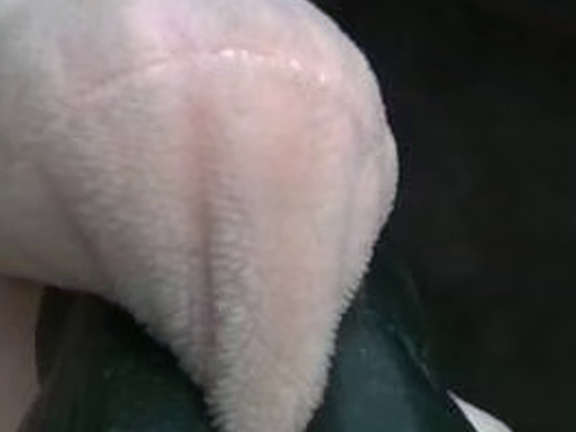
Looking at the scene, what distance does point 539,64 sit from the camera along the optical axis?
0.303m

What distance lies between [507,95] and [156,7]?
0.262m

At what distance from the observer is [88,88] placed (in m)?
0.062

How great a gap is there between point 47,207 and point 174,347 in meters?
0.015

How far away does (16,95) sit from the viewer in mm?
67

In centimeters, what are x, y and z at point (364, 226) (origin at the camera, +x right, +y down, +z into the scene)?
(0.6, 0.1, 6.9)

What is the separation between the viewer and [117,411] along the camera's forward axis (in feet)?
0.187

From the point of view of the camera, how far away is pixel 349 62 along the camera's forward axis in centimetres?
7.0

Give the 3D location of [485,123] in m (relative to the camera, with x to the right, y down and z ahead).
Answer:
(0.068, -0.033, 0.324)

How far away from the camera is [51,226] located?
0.216ft

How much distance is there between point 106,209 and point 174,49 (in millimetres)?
13

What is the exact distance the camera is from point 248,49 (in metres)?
0.064

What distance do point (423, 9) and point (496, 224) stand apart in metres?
0.096

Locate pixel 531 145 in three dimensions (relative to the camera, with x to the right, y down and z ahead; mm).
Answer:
(84, -25, 326)

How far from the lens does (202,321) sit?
0.198 ft

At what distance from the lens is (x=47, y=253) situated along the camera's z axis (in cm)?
6.8

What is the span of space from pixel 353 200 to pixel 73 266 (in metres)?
0.022
